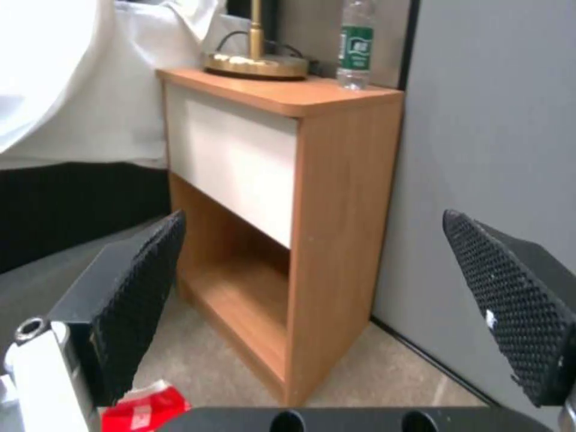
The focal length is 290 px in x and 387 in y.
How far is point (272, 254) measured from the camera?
2.861 ft

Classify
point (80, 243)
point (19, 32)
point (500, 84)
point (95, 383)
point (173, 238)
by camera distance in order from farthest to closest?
point (80, 243) > point (500, 84) > point (19, 32) > point (173, 238) > point (95, 383)

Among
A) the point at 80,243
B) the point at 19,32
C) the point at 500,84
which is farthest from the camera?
the point at 80,243

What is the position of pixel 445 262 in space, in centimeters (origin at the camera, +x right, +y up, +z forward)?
(33.0, -7.4, 61.0)

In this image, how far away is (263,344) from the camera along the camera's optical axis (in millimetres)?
614

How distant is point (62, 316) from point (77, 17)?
48.5 centimetres

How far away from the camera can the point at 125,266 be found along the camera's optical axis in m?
0.08

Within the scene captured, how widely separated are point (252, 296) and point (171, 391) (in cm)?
24.4

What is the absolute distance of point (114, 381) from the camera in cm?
7.4

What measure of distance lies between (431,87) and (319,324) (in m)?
0.40

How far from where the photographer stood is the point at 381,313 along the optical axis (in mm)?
741

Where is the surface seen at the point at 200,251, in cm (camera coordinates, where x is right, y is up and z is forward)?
(-23.4, -7.2, 77.3)

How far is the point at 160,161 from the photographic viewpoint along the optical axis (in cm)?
63.9

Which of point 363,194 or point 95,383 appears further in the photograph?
point 363,194

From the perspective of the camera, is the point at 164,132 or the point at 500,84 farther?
the point at 164,132

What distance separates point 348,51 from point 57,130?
1.684ft

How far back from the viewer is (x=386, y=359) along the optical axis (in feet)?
2.26

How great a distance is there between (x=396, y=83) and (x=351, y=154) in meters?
0.20

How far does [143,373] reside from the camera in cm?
61.7

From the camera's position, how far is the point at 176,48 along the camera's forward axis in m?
0.60

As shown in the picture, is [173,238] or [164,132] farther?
[164,132]

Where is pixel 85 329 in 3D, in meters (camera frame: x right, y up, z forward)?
(-0.047, -0.020, 0.067)

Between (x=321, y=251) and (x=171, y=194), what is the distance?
38.2 cm
